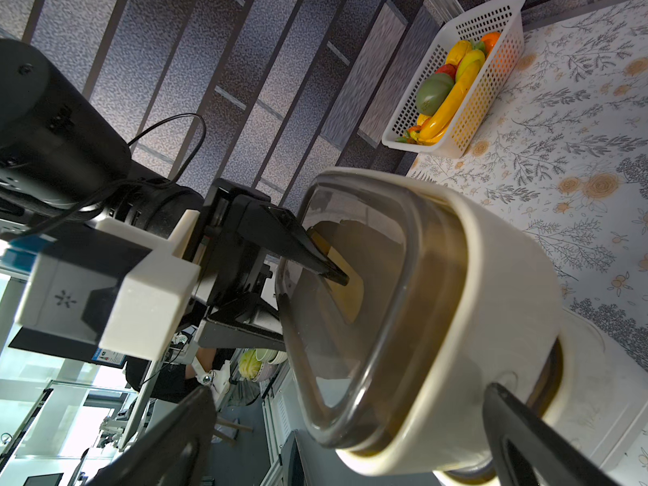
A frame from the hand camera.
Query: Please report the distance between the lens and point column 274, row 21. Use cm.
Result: 61.8 cm
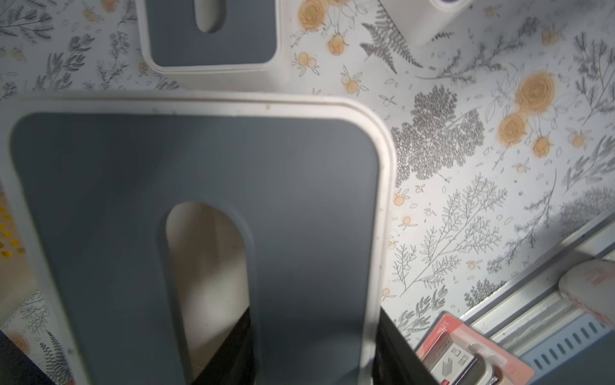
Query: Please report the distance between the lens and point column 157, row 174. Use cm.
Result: 6.2 cm
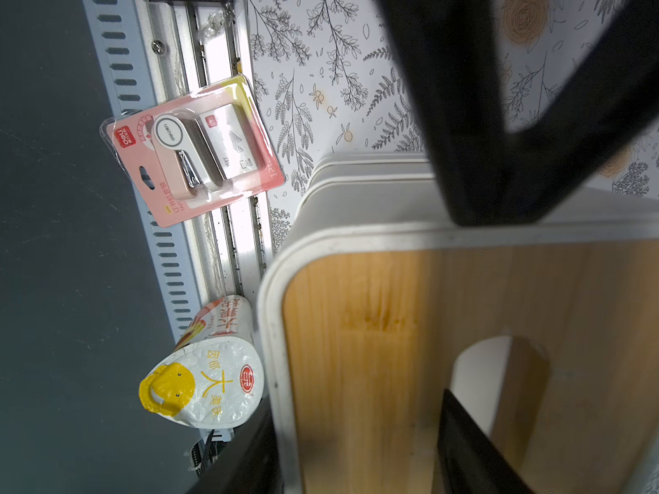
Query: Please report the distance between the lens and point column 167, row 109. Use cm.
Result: 26.9 cm
